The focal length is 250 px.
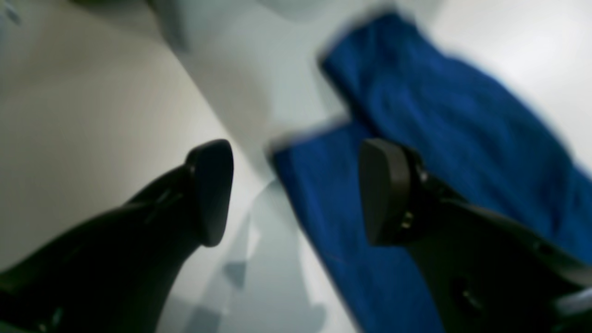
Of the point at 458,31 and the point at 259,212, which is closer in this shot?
the point at 259,212

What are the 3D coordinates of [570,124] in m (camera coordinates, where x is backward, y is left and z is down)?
(-0.236, -0.259, -0.043)

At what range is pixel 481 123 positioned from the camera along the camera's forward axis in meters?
0.217

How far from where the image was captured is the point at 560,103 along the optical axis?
0.244 meters

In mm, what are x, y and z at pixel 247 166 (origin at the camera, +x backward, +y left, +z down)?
(-170, 36, -2)

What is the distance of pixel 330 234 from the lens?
0.165 m

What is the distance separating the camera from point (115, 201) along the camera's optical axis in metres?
0.150

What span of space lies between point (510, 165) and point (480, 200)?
0.152ft

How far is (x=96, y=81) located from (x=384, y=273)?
23.6cm

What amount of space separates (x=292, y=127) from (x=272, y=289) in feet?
0.358

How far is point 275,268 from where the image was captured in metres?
0.151

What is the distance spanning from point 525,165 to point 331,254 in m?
0.188

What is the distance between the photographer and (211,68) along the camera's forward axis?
19.3 centimetres

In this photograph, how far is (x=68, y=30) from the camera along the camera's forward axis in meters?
0.185

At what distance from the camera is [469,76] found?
234 mm

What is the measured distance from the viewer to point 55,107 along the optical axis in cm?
16.4

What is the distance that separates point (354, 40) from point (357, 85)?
5.2cm

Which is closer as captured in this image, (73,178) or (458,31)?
(73,178)

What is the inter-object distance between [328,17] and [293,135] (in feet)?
0.427

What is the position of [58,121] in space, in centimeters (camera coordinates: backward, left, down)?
(-16.1, 15.7, -3.1)

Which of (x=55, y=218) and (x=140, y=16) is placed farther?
(x=140, y=16)
